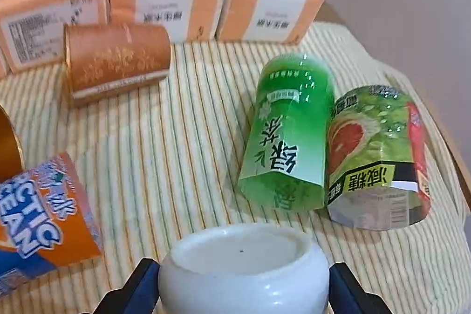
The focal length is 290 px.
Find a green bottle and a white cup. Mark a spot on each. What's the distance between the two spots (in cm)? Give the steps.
Green bottle: at (283, 173), depth ≈ 17.2 cm
White cup: at (243, 292), depth ≈ 8.8 cm
Difference across the image ≈ 4.8 cm
Depth difference = 17.2 - 8.8 = 8.4 cm
Distance = sqrt(difference across the image^2 + depth difference^2) = sqrt(4.8^2 + 8.4^2) = 9.7 cm
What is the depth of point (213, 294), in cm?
8.8
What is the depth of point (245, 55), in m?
0.295
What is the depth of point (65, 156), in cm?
13.7
